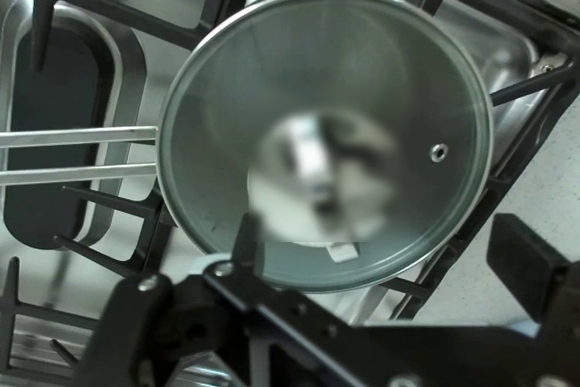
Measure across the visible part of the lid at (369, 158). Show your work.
Real span: about 16.8 cm
Edge pixels: (183, 66), (471, 209)
Span in pixels = sqrt((471 - 183)^2 + (209 - 66)^2) = 322 px
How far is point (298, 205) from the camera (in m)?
0.234
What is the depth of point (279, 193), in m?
0.231
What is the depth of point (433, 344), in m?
0.089
